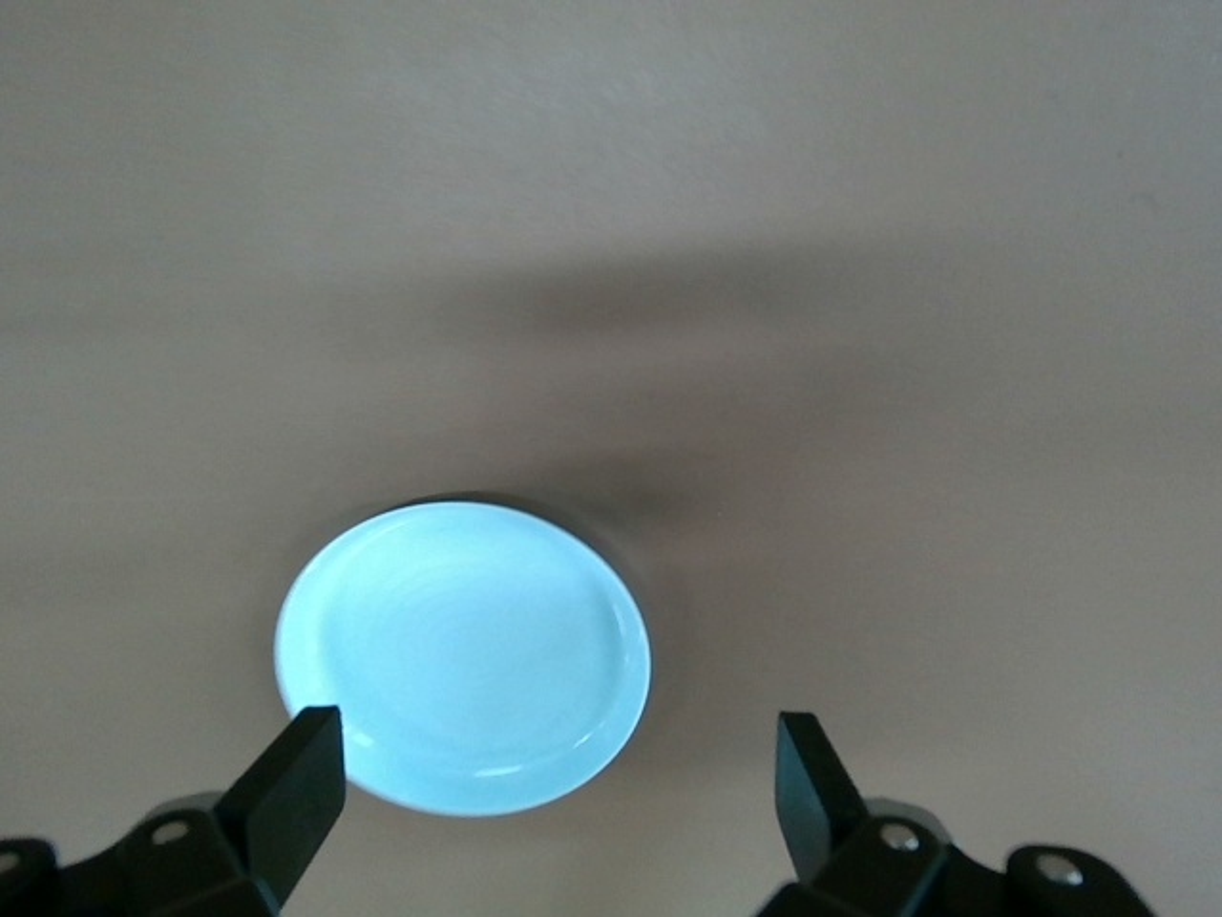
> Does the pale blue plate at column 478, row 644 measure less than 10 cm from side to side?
no
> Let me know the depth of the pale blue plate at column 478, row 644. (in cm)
It's roughly 38.5 cm from the lens.
